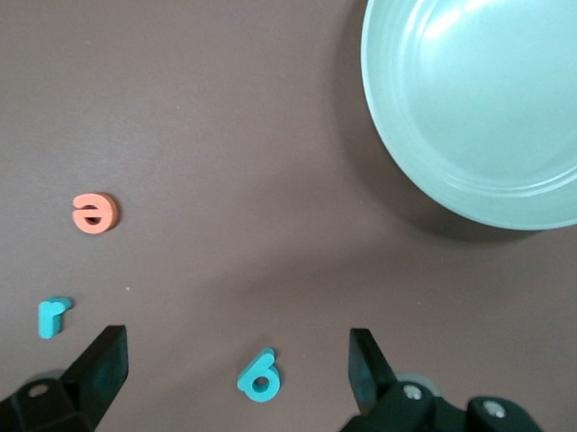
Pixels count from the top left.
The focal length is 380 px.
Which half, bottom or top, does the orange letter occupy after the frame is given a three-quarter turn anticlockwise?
Top
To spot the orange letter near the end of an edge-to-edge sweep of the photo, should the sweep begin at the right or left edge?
Right
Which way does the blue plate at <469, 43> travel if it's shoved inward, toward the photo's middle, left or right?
Left
